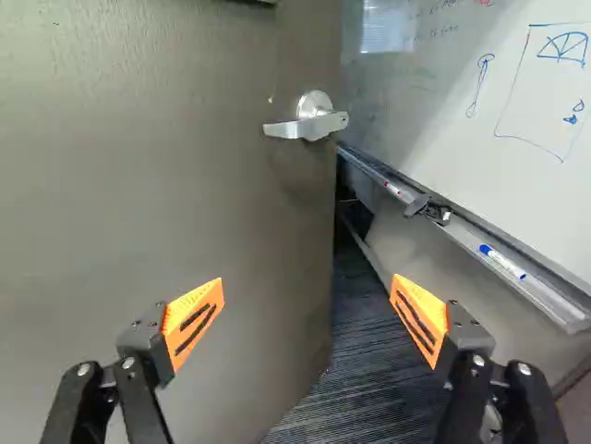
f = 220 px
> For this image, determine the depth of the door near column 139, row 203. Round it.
28 cm
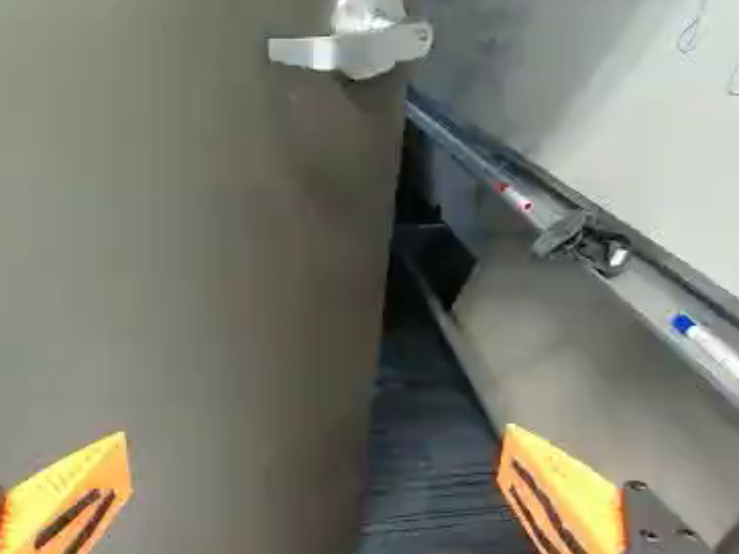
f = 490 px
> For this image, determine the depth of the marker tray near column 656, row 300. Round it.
76 cm
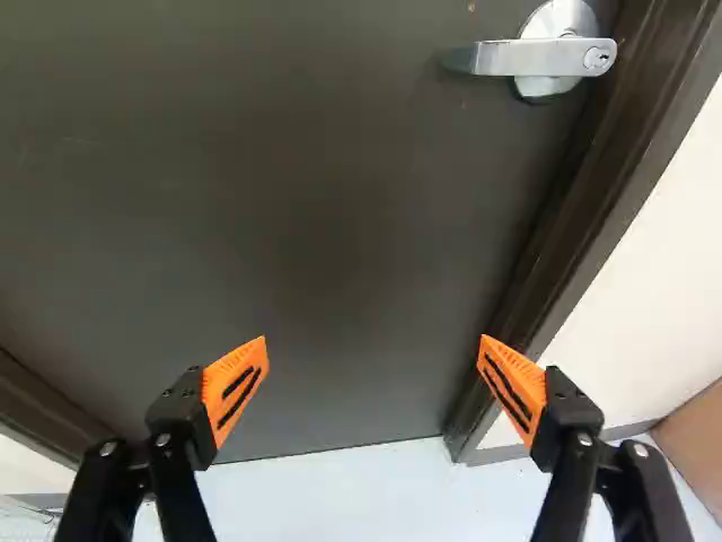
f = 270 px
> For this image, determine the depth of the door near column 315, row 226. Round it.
36 cm
